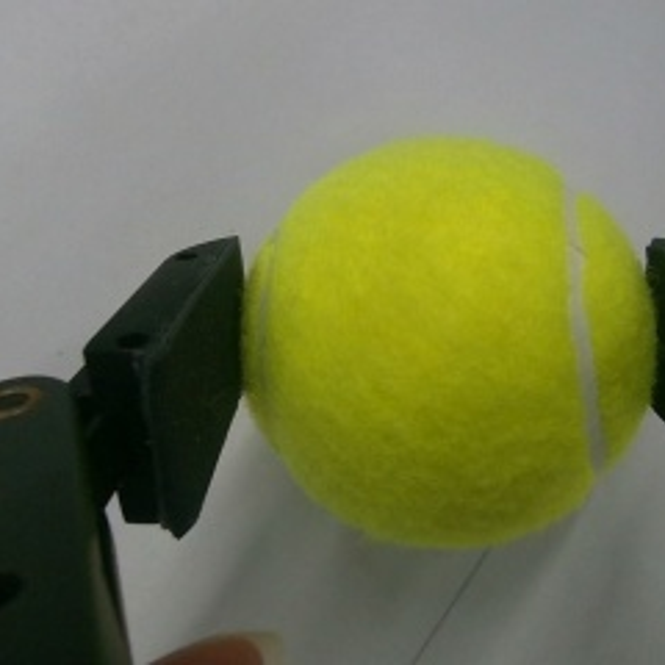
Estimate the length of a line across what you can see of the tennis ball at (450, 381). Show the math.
Actual size ≈ 5.3 cm
Opposite edges: (450, 139), (450, 547)
Size in the image = 547 − 139 = 408 px
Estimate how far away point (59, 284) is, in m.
0.14
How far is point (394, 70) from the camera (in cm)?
16.2
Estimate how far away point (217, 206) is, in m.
0.15
